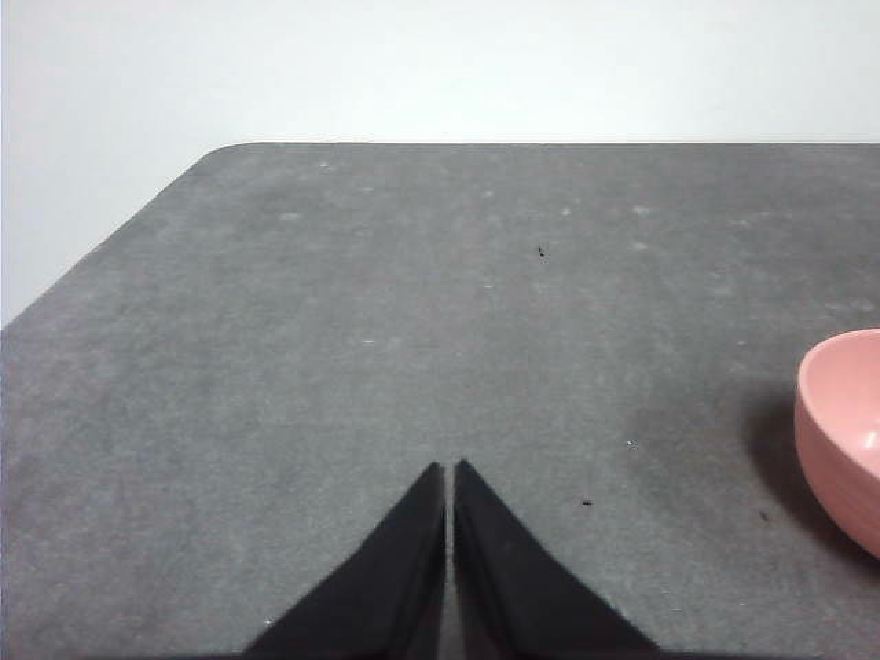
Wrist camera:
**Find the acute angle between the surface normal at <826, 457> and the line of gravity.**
~77°.

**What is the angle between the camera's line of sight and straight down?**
~57°.

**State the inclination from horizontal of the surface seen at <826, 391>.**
~67°.

